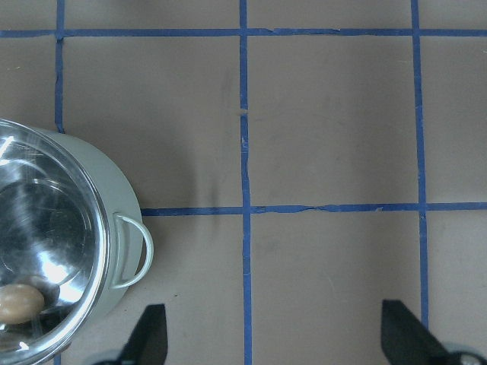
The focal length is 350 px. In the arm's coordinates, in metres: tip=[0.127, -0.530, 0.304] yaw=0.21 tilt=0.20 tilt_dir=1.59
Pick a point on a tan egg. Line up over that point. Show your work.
Tan egg: at (20, 300)
Where the gripper would land: (246, 247)
Offset right in the image ≈ -0.249 m
Offset up in the image ≈ -0.044 m
Image right, in the arm's axes = (cos(yaw), sin(yaw)) = (cos(0.21), sin(0.21)) = (0.978, 0.208)
Image up, in the arm's axes = (-sin(yaw), cos(yaw)) = (-0.208, 0.978)
Move = offset right × image right + offset up × image up = -0.249 × (0.978, 0.208) + (-0.044) × (-0.208, 0.978) = (-0.234, -0.095) m
Goal = tip + move = (0.127, -0.530) + (-0.234, -0.095) = (-0.107, -0.625) m
Length of the move = √((-0.234)² + (-0.095)²) = 0.253 m
Already lined up (within 0.02 m)? 0.253 ≥ 0.02, so no
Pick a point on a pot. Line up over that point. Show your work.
Pot: at (73, 232)
Where the gripper would land: (246, 247)
Offset right in the image ≈ -0.206 m
Offset up in the image ≈ 0.027 m
Image right, in the arm's axes = (cos(yaw), sin(yaw)) = (cos(0.21), sin(0.21)) = (0.978, 0.208)
Image up, in the arm's axes = (-sin(yaw), cos(yaw)) = (-0.208, 0.978)
Move = offset right × image right + offset up × image up = -0.206 × (0.978, 0.208) + 0.027 × (-0.208, 0.978) = (-0.207, -0.016) m
Goal = tip + move = (0.127, -0.530) + (-0.207, -0.016) = (-0.080, -0.546) m
Length of the move = √((-0.207)² + (-0.016)²) = 0.208 m
Already lined up (within 0.02 m)? 0.208 ≥ 0.02, so no
